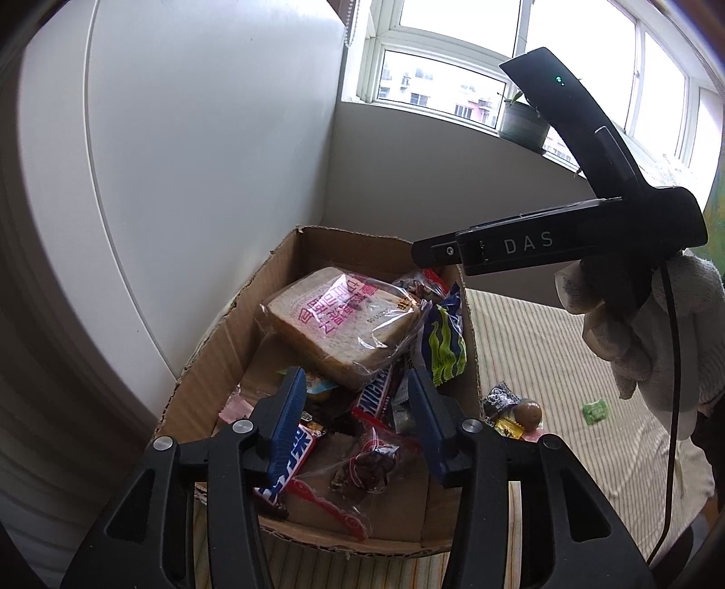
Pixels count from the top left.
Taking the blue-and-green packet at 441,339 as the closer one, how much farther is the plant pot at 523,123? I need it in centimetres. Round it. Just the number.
32
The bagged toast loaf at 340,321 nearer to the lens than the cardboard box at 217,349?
No
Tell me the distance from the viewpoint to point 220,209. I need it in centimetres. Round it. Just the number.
21
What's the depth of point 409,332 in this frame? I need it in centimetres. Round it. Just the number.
20
